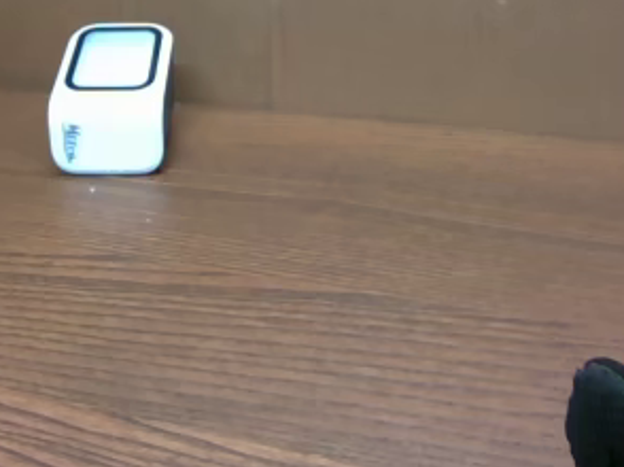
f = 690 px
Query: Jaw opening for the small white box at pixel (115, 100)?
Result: 9.4 cm
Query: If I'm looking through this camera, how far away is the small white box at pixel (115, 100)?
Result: 52.7 cm
